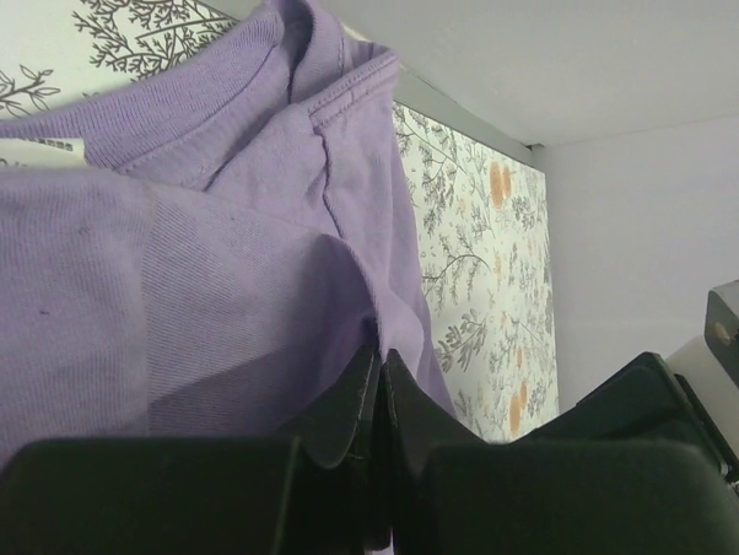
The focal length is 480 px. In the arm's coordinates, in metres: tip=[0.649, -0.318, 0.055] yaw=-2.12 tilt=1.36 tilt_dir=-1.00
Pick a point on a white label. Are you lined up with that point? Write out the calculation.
White label: pixel (31, 150)
Going straight down, the gripper lands at: (332, 358)
Error right in the image ≈ -0.094 m
Error up in the image ≈ 0.029 m
Image right, in the arm's axes = (cos(yaw), sin(yaw)) = (cos(-2.12), sin(-2.12)) = (-0.522, -0.853)
Image up, in the arm's axes = (-sin(yaw), cos(yaw)) = (0.853, -0.522)
Move = error right · image right + error up · image up = -0.094 · (-0.522, -0.853) + 0.029 · (0.853, -0.522) = (0.074, 0.065) m
Goal = tip + move = (0.649, -0.318) + (0.074, 0.065) = (0.723, -0.253) m
Distance to move = √(0.074² + 0.065²) = 0.098 m
Lined up (within 0.02 m)? 0.098 ≥ 0.02, so no
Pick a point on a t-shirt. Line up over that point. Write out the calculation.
T-shirt: pixel (194, 281)
Going straight down, the gripper lands at: (332, 358)
Error right in the image ≈ -0.059 m
Error up in the image ≈ 0.013 m
Image right, in the arm's axes = (cos(yaw), sin(yaw)) = (cos(-2.12), sin(-2.12)) = (-0.522, -0.853)
Image up, in the arm's axes = (-sin(yaw), cos(yaw)) = (0.853, -0.522)
Move = error right · image right + error up · image up = -0.059 · (-0.522, -0.853) + 0.013 · (0.853, -0.522) = (0.042, 0.044) m
Goal = tip + move = (0.649, -0.318) + (0.042, 0.044) = (0.691, -0.274) m
Distance to move = √(0.042² + 0.044²) = 0.061 m
Lined up before moving (within 0.02 m)? 0.061 ≥ 0.02, so no
